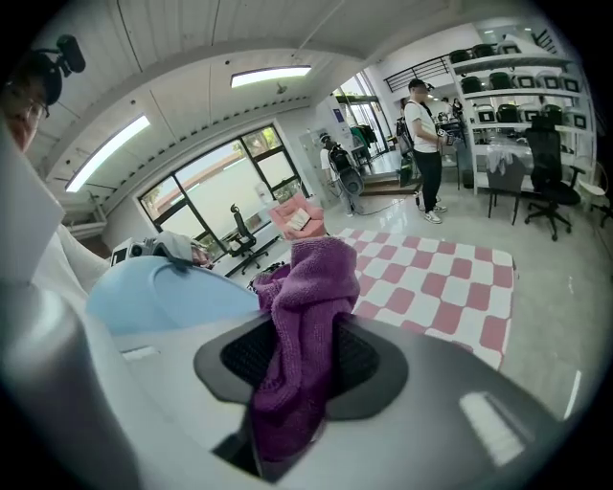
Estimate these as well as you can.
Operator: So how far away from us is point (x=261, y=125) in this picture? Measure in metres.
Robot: Around 3.03 m.
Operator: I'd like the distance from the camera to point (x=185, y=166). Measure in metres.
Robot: Around 2.52 m.
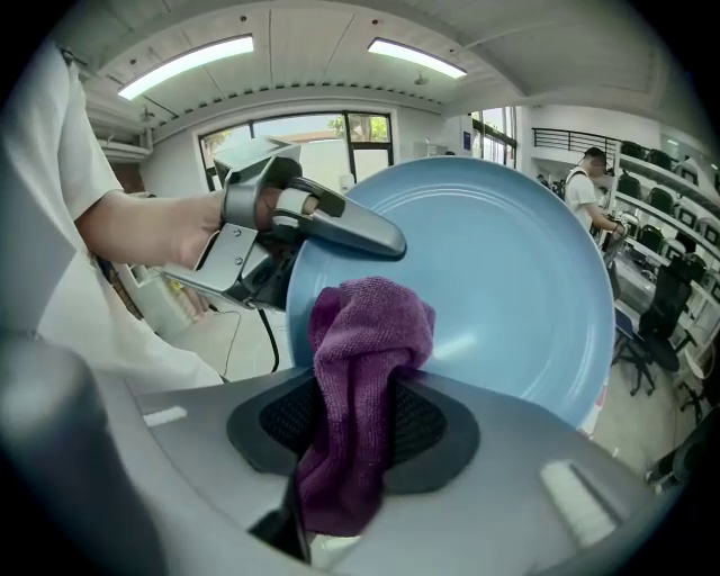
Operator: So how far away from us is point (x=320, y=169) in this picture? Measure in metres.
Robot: Around 2.93 m.
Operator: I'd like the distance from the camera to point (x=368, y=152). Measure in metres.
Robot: Around 3.02 m.
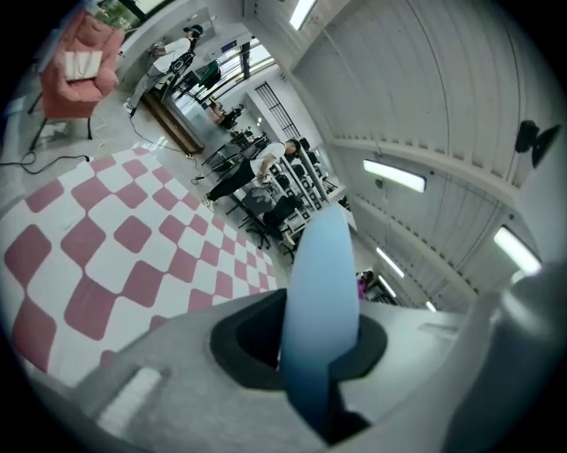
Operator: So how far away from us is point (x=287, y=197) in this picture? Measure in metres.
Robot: Around 2.84 m.
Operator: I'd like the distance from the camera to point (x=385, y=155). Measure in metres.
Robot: Around 2.01 m.
